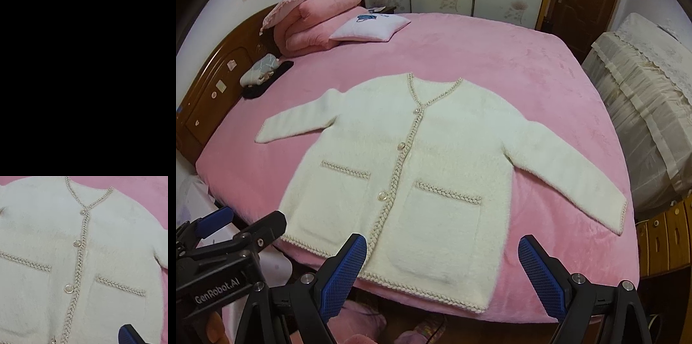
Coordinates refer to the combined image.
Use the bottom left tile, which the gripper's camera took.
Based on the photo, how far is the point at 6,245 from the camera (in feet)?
1.626

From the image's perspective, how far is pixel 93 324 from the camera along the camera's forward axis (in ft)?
1.428

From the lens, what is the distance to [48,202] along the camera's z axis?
63.3 cm

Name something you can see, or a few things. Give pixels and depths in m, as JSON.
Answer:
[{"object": "fluffy white cardigan", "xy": [55, 252], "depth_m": 0.522}]

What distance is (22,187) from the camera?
654 mm

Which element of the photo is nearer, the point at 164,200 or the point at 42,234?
the point at 42,234

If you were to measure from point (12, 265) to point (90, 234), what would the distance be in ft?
0.904

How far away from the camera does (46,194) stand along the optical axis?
2.171ft

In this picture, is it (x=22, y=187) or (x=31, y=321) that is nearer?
(x=31, y=321)

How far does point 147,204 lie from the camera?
81.1 cm

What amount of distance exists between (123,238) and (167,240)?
0.220 metres

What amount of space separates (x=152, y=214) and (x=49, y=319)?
2.177 feet

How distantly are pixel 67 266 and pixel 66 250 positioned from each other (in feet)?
0.191

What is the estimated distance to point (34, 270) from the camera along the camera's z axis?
47.5 cm

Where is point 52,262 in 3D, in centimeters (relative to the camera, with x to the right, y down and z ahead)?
(-9.2, 0.6, 50.3)

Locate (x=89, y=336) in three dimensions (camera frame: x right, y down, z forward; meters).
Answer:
(0.017, 0.192, 0.413)

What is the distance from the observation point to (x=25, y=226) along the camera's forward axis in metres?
0.548

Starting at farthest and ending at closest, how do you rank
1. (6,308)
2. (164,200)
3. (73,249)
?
(164,200) → (73,249) → (6,308)
